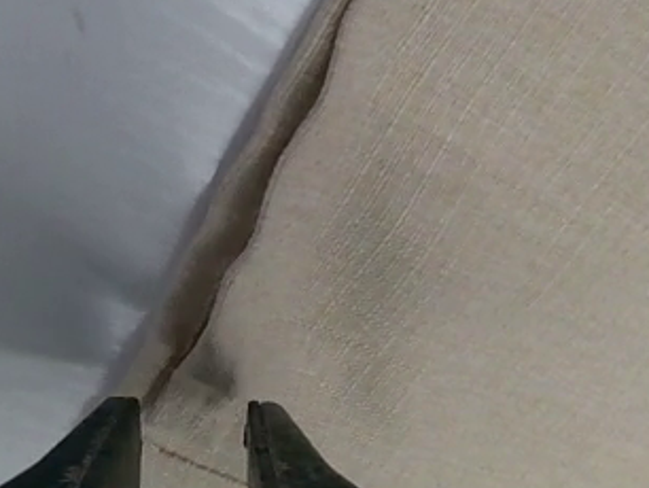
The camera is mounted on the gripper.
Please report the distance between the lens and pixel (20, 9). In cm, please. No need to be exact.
Roughly 12 centimetres
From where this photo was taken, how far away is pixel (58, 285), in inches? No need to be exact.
Roughly 6 inches
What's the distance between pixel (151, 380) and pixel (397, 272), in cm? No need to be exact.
Roughly 5 centimetres
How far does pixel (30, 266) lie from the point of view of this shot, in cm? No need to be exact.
Roughly 14 centimetres
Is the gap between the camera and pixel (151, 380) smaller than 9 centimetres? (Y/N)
N
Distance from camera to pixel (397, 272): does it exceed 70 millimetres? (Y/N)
Y
